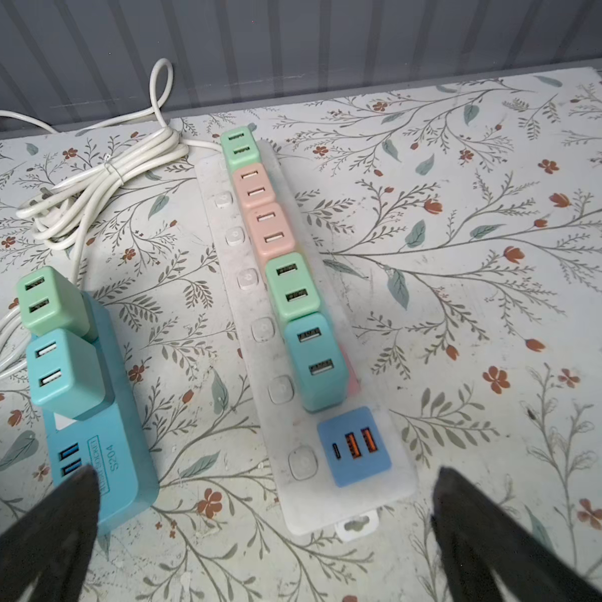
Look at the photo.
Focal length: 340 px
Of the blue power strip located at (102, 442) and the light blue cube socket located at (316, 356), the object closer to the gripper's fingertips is the light blue cube socket.
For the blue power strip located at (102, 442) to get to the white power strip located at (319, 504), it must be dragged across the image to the right.
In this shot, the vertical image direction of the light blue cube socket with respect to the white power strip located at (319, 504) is up.
